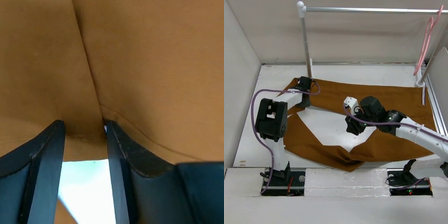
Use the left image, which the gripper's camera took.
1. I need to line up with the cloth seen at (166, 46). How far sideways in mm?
Right 45 millimetres
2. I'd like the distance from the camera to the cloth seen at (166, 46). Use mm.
120 millimetres
